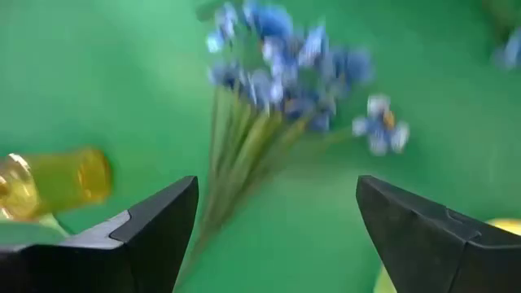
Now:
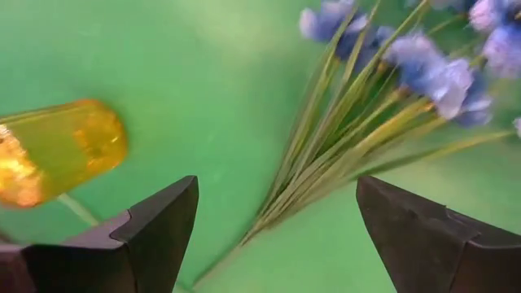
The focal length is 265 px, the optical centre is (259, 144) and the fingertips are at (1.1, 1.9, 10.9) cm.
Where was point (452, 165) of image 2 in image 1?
[321, 174]
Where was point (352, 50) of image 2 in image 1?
[234, 83]
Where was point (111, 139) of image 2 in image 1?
[99, 175]
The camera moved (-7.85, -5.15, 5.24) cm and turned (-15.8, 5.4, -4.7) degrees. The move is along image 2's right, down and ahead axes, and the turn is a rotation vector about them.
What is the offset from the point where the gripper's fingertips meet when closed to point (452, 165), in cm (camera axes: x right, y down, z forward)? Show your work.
In image 1: (321, 174)
Lens distortion: small
Without the rotation = (321, 174) rotated by (15.8, -5.4, 4.7) degrees = (296, 104)
Shift in x = 296 − 452 = -156 px
Pixels from centre = 296 − 259 = 37 px
Depth = (focal length × move right − pixels from centre × move ahead) / shift = (265 × (-7.85) − 37 × 5.24) / (-156) = (-2080.25 − 193.88) / (-156) = -2274.13 / (-156) = 14.6 cm
Right of the camera ≈ 10.8 cm
Down from the camera ≈ 1.2 cm
From the fingertips = (right, down, depth) − fingertips = (10.8, 1.2, 14.6) − (1.1, 1.9, 10.9) = (9.7, -0.7, 3.7) cm
Between the fingers? no
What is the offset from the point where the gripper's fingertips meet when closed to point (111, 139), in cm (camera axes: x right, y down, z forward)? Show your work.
In image 1: (99, 175)
Lens distortion: small
Without the rotation = (99, 175) rotated by (15.8, -5.4, 4.7) degrees = (61, 86)
Shift in y = 86 − 139 = -53 px
Pixels from centre = 86 − 144 = -58 px
Depth = (focal length × move down − pixels from centre × move ahead) / shift = (265 × (-5.15) − (-58) × 5.24) / (-53) = (-1364.75 − (-303.92)) / (-53) = -1060.83 / (-53) = 20.0 cm
Right of the camera = (x − centre x) × depth / focal length = (111 − 259) × 20.0 / 265 = -11.2 cm
Down from the camera = (y − centre y) × depth / focal length = (139 − 144) × 20.0 / 265 = -0.4 cm
From the fingertips = (right, down, depth) − fingertips = (-11.2, -0.4, 20.0) − (1.1, 1.9, 10.9) = (-12.3, -2.3, 9.1) cm
Between the fingers? no
